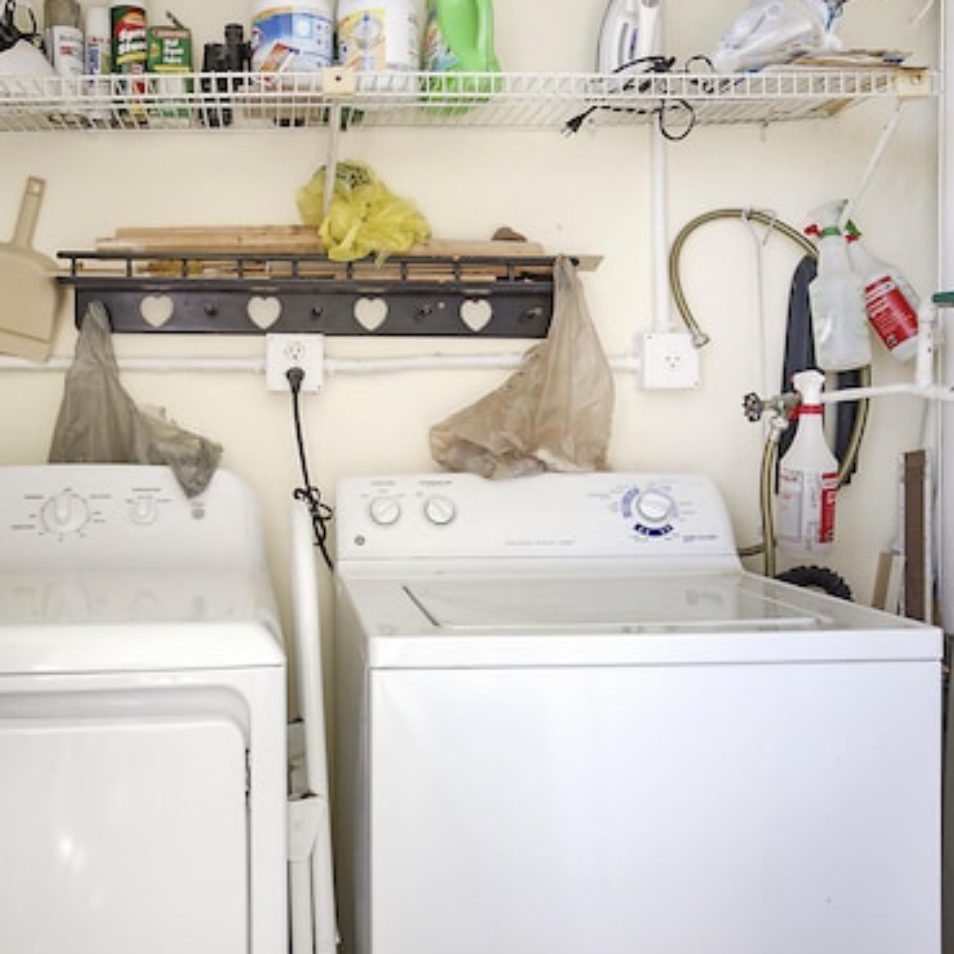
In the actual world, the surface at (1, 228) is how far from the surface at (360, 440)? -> About 2.1 ft
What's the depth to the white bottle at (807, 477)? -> About 5.3 ft
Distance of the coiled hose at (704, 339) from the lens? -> About 5.7 ft
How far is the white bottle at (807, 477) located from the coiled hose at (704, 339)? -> About 0.9 ft
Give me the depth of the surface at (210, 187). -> About 5.7 ft
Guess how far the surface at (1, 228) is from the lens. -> About 5.6 ft
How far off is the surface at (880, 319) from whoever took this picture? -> About 5.4 ft
